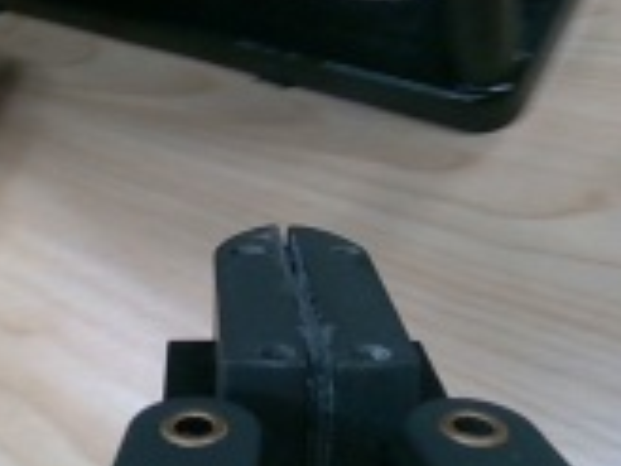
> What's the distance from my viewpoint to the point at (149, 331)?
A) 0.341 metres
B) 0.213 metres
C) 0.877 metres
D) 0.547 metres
B)
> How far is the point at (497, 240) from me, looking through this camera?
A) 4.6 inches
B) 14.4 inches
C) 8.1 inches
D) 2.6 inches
C)
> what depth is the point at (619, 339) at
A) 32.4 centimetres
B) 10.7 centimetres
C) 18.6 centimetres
C)
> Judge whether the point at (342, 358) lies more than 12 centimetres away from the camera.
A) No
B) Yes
A)
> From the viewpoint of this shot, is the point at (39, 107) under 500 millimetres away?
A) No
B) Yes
B)
